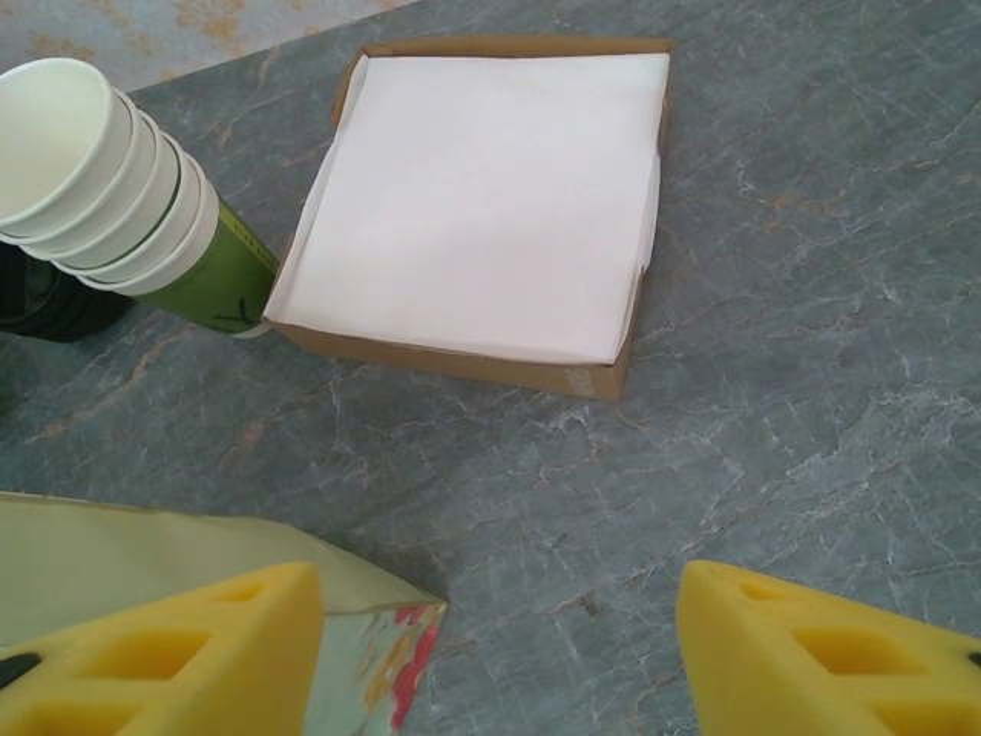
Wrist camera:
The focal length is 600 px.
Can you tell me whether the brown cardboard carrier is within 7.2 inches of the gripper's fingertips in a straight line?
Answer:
no
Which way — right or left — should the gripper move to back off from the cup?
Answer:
right
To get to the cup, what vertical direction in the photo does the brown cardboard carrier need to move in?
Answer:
up
